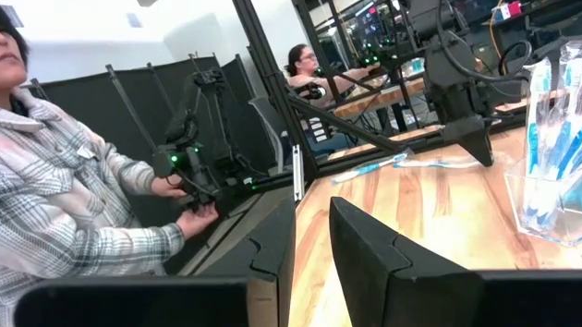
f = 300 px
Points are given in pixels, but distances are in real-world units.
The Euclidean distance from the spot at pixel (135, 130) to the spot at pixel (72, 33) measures 1337 millimetres.
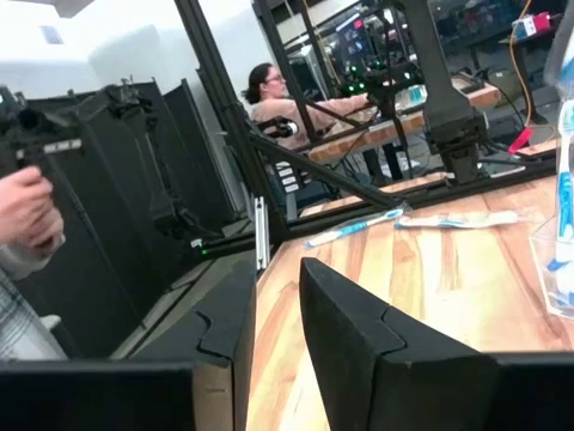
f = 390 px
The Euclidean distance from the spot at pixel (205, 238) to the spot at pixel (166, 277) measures 2481 millimetres.
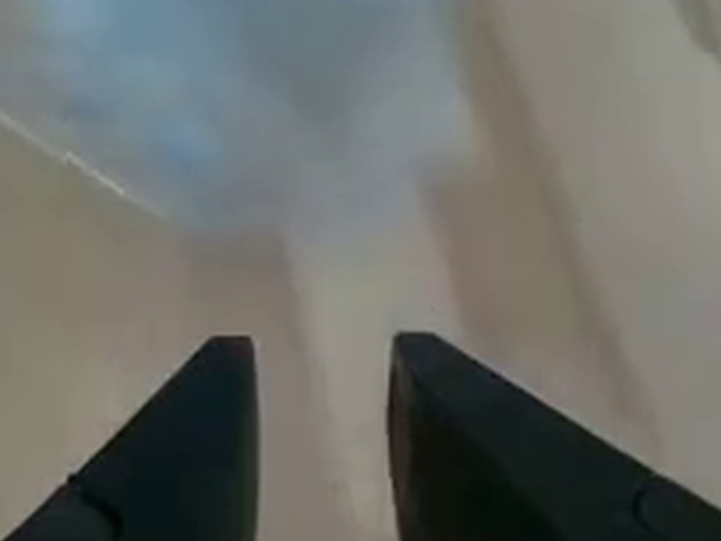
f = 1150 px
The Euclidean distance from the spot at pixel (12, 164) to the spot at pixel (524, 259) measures 133 millimetres.
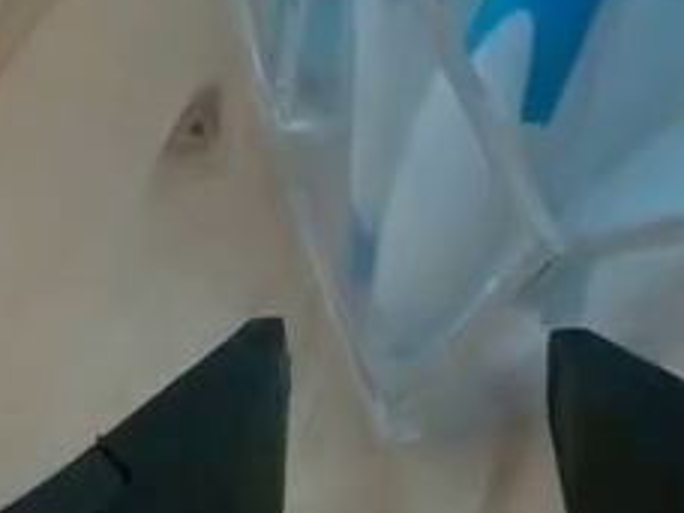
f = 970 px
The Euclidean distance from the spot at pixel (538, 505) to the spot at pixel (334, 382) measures 37 millimetres.
